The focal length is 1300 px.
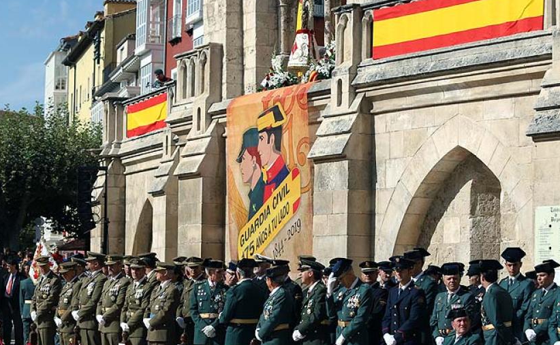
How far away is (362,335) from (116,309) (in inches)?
171

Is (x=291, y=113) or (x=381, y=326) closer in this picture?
(x=381, y=326)

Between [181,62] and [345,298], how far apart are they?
39.3 feet

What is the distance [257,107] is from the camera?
71.6 ft

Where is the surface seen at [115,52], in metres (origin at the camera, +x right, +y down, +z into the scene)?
(-7.78, -5.70, 61.41)

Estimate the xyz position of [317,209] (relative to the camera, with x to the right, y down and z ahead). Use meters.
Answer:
(0.57, 0.56, 19.63)

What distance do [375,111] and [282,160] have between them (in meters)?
2.31

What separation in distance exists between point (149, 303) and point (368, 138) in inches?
188

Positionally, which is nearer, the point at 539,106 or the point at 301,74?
the point at 539,106

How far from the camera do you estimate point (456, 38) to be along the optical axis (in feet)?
59.1

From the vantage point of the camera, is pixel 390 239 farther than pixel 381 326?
Yes

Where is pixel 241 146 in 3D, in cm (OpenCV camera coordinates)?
(-66, -44, 2222)

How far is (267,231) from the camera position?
21494mm

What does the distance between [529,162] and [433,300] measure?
362 cm

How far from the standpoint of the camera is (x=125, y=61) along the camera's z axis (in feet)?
176

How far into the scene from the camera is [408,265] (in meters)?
13.8

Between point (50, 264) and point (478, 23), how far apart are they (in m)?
7.46

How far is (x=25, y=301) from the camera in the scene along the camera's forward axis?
69.9ft

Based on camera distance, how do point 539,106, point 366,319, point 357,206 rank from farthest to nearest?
point 357,206
point 539,106
point 366,319

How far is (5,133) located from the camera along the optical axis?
39319 millimetres

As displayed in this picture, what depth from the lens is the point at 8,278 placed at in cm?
2358

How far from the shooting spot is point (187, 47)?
147ft

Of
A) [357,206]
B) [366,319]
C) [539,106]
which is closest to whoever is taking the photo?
[366,319]
